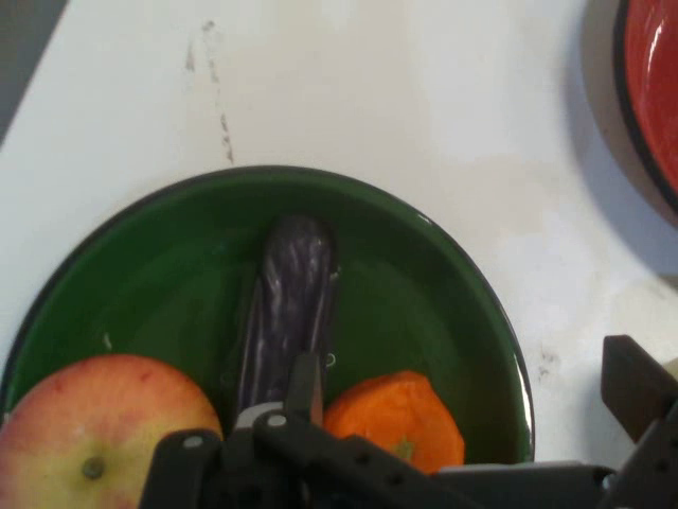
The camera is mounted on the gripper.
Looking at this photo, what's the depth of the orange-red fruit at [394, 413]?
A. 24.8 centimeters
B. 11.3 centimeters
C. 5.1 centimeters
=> A
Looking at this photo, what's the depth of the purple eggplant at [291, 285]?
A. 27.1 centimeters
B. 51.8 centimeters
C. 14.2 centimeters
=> A
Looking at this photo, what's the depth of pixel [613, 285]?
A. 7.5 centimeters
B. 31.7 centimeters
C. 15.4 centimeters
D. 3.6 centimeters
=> B
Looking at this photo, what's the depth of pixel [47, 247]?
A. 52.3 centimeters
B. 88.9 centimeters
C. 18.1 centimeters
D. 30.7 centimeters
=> D
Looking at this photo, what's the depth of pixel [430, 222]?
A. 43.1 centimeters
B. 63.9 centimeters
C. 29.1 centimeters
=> C
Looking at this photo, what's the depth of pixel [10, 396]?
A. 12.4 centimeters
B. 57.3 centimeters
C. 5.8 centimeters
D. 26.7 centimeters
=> D
